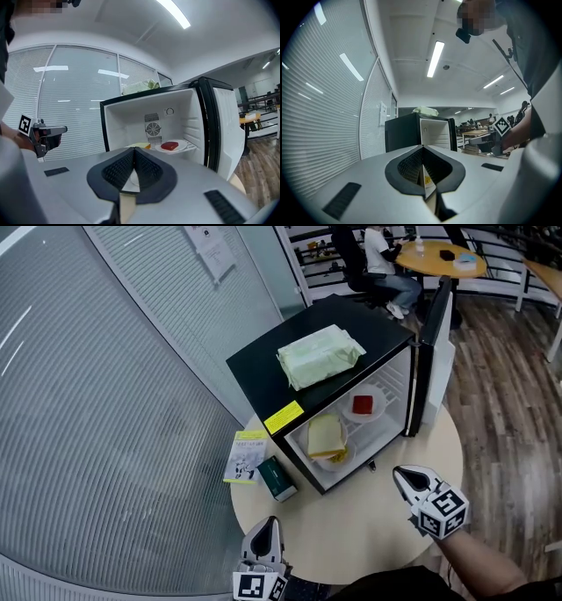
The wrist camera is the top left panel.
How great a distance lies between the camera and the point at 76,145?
62.8 cm

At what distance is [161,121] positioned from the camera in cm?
46.5

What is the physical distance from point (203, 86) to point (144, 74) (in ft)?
5.21

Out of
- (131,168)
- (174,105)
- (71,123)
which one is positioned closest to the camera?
(131,168)

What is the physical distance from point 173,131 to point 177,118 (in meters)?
0.08

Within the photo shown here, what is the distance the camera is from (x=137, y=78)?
1.42m

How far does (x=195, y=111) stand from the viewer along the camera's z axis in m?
0.27

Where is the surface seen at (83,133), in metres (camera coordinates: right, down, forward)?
(-0.652, 0.248, 0.708)

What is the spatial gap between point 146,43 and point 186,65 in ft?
4.99

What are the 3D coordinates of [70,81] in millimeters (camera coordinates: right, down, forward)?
(-873, -387, 683)

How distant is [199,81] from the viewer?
0.731ft

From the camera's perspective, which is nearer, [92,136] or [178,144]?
[178,144]

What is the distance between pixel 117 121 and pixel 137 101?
169 mm

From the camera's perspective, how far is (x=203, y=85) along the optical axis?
0.21 metres

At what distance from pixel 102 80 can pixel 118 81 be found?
27.2cm

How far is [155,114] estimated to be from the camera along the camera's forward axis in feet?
1.56

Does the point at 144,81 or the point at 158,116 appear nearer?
the point at 144,81

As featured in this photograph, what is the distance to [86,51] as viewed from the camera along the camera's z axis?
2.764ft

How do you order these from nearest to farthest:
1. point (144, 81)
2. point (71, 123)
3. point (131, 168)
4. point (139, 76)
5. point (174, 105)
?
1. point (131, 168)
2. point (144, 81)
3. point (174, 105)
4. point (71, 123)
5. point (139, 76)

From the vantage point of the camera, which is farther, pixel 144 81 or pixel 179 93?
pixel 144 81

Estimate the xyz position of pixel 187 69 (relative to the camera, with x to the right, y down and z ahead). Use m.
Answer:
(1.623, -1.436, 2.109)

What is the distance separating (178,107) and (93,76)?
1104 millimetres

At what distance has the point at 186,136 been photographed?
36.6cm
